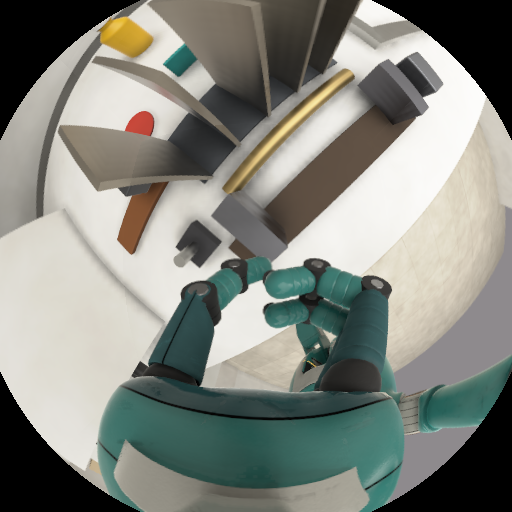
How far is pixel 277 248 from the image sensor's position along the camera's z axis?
17.2 cm

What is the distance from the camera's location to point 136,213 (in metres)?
0.24

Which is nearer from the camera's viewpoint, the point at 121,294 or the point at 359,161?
the point at 359,161

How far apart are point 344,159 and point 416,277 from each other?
74.58 inches

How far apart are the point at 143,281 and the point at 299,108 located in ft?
1.41

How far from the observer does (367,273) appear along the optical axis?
1.24 m

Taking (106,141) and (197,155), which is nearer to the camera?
(106,141)

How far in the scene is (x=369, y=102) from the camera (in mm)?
138

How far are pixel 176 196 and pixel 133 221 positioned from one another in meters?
0.10

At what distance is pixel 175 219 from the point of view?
0.834 ft

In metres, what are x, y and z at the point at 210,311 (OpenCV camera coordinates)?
(-0.023, 0.028, 0.080)

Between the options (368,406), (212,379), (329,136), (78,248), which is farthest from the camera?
(212,379)

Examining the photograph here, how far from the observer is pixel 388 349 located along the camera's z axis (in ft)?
5.58

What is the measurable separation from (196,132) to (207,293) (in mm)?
233

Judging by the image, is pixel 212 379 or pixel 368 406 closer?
pixel 368 406

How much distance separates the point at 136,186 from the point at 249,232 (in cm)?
16.5

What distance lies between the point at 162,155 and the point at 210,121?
0.07 meters

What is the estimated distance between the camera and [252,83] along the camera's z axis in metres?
0.10

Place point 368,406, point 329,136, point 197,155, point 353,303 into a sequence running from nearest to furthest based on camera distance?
point 368,406, point 353,303, point 329,136, point 197,155

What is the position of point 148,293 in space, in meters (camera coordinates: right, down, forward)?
(-0.254, 0.089, 0.337)

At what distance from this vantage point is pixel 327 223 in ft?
0.76

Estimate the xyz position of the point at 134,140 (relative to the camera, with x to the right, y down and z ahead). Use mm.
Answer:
(-122, -116, 111)

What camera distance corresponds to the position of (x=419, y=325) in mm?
1475
